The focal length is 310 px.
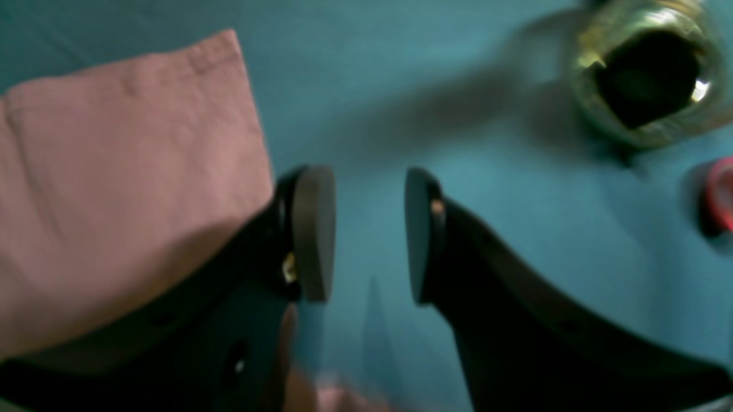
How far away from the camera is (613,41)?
0.559ft

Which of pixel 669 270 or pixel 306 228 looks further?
pixel 669 270

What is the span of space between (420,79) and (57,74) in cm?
20.8

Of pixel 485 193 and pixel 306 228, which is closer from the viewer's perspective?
pixel 306 228

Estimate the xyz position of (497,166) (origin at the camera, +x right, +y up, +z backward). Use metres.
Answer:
(0.077, 0.024, -0.186)

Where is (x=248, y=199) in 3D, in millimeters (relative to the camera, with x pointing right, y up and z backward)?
(-66, 4, -175)

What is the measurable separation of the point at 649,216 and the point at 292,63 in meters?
0.232

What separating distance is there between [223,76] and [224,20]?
34 millimetres

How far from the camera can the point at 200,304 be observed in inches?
2.34

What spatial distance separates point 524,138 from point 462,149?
39mm

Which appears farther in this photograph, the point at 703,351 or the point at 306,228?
the point at 703,351

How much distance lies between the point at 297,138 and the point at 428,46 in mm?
97

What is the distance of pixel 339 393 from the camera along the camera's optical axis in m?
0.168

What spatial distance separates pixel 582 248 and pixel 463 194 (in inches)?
3.03

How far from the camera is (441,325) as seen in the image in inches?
6.89

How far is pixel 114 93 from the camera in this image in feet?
0.579

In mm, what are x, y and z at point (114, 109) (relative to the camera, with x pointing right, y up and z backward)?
(-142, 55, -176)

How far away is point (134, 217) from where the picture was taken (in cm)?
17.0

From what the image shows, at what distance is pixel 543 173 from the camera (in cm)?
18.7

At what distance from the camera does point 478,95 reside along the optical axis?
0.621ft

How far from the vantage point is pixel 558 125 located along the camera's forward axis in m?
0.190
